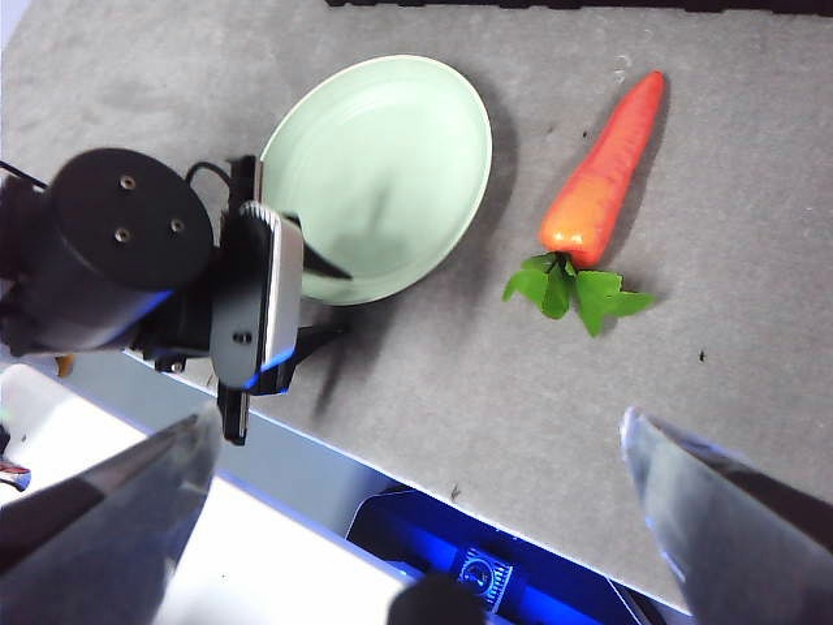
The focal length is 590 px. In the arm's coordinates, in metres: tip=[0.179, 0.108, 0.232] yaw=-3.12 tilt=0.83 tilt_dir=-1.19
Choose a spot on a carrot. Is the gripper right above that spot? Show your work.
Carrot: pixel (579, 220)
Going straight down, the gripper lands at: (569, 502)
Error right in the image ≈ 0.025 m
Error up in the image ≈ 0.151 m
Image right, in the arm's axes = (cos(yaw), sin(yaw)) = (cos(-3.12), sin(-3.12)) = (-1.000, -0.022)
Image up, in the arm's axes = (-sin(yaw), cos(yaw)) = (0.022, -1.000)
Move = error right · image right + error up · image up = 0.025 · (-1.000, -0.022) + 0.151 · (0.022, -1.000) = (-0.022, -0.152) m
Target = tip + move = (0.179, 0.108) + (-0.022, -0.152) = (0.157, -0.044) m
Length of the move = √((-0.022)² + (-0.152)²) = 0.154 m
Lined up (within 0.02 m)? 0.154 ≥ 0.02, so no
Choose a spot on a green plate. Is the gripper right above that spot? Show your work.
Green plate: pixel (380, 159)
Going straight down, the gripper lands at: (569, 502)
Error right in the image ≈ -0.121 m
Error up in the image ≈ 0.258 m
Image right, in the arm's axes = (cos(yaw), sin(yaw)) = (cos(-3.12), sin(-3.12)) = (-1.000, -0.022)
Image up, in the arm's axes = (-sin(yaw), cos(yaw)) = (0.022, -1.000)
Move = error right · image right + error up · image up = -0.121 · (-1.000, -0.022) + 0.258 · (0.022, -1.000) = (0.127, -0.255) m
Target = tip + move = (0.179, 0.108) + (0.127, -0.255) = (0.306, -0.147) m
Length of the move = √(0.127² + (-0.255)²) = 0.285 m
Lined up (within 0.02 m)? 0.285 ≥ 0.02, so no
